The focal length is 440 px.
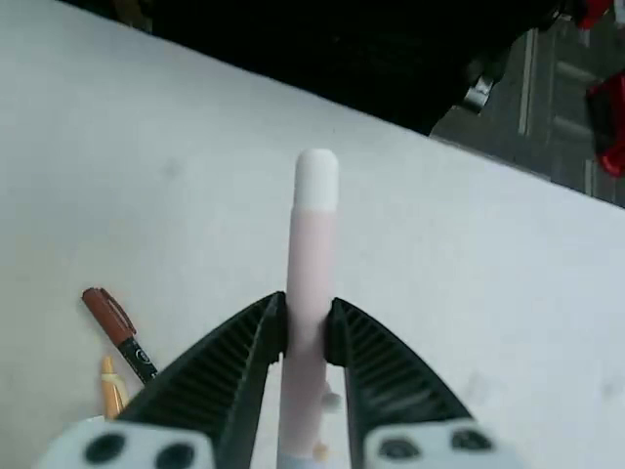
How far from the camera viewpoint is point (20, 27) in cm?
32.9

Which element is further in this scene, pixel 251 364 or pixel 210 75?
pixel 210 75

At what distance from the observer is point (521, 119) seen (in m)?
1.28

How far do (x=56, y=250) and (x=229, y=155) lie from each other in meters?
0.13

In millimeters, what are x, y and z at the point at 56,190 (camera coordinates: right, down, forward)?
(-179, -30, 298)

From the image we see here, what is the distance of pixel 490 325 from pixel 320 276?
25.0 cm

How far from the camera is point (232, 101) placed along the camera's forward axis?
1.137 ft

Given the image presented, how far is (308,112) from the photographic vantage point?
35.8 centimetres

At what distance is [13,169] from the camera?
0.971 ft

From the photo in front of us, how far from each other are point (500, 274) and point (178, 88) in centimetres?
29.0

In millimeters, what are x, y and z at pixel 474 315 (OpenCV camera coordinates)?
(114, 60, 333)

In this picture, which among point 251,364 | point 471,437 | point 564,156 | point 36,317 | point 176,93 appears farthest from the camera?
point 564,156

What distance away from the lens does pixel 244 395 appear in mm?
93

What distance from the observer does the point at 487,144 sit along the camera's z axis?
1.23 metres

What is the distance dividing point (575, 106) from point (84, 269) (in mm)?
1469

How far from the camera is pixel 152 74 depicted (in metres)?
0.34

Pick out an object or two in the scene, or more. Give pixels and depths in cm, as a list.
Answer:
- pale pink pen (312, 225): 12.3 cm

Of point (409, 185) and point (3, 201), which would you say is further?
point (409, 185)
